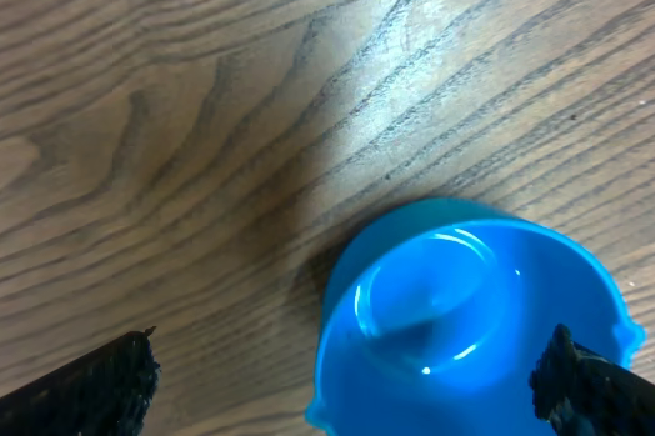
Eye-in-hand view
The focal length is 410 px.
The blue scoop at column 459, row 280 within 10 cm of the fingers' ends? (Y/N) Y
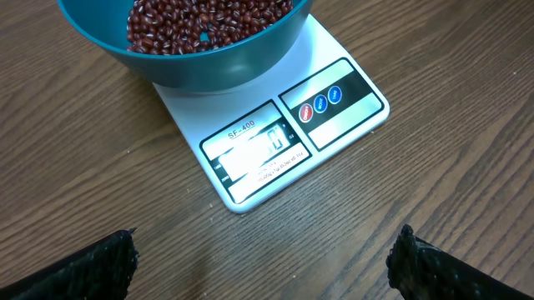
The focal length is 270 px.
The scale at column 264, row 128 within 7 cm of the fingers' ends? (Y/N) N
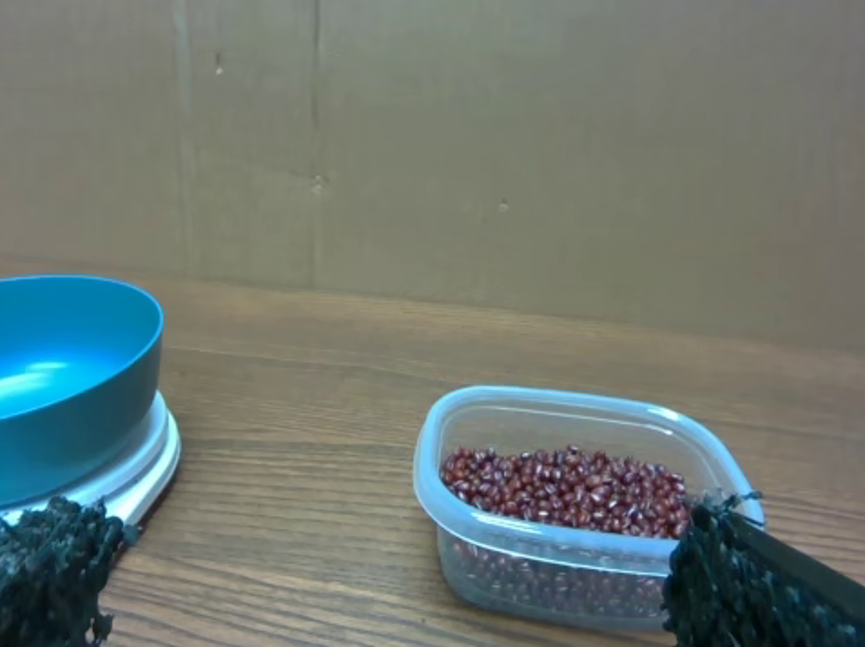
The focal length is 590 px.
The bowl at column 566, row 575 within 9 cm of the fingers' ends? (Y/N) N
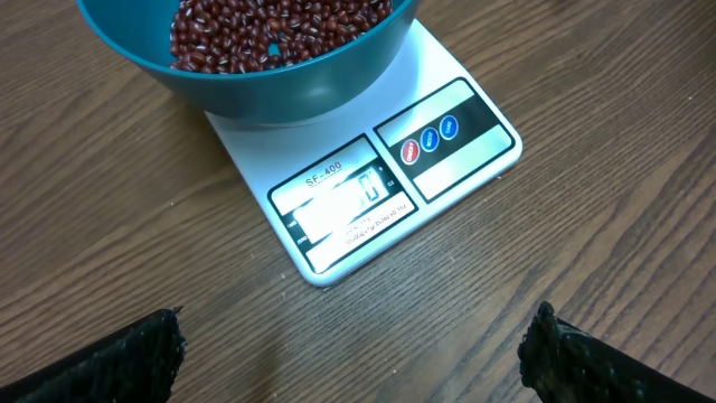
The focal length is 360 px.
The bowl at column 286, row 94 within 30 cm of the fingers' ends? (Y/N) Y
